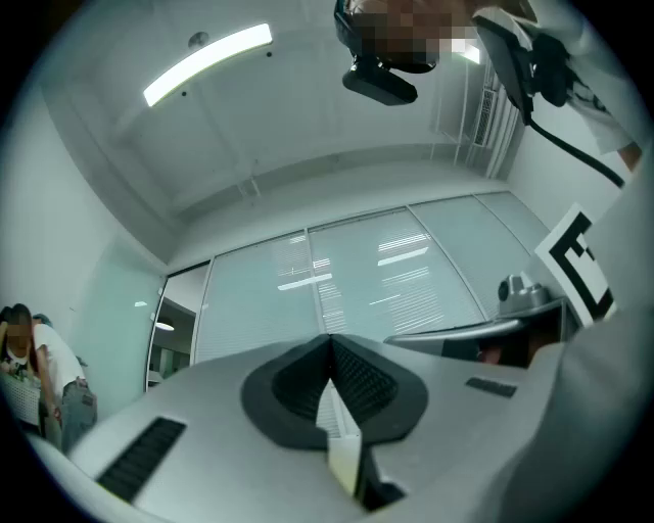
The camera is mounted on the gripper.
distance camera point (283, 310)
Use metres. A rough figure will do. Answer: Point (283, 310) sits about 1.0 metres away.
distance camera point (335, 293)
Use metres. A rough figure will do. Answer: Point (335, 293) sits about 1.0 metres away.
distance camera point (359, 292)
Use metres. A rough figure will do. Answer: Point (359, 292) sits about 1.0 metres away.
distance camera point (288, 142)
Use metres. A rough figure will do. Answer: Point (288, 142) sits about 1.5 metres away.
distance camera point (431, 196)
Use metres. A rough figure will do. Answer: Point (431, 196) sits about 1.6 metres away.
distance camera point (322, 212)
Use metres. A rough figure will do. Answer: Point (322, 212) sits about 1.6 metres away.
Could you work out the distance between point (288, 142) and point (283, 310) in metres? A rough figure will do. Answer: ~1.8 metres
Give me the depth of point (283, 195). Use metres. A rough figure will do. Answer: Maybe 1.9 metres.
